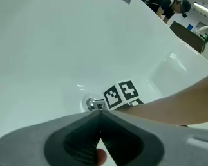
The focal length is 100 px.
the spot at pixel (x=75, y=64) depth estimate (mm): 398
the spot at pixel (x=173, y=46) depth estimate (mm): 671
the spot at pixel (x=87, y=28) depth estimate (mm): 311
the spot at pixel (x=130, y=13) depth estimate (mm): 340
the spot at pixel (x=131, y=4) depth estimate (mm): 311
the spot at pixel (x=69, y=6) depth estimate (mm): 230
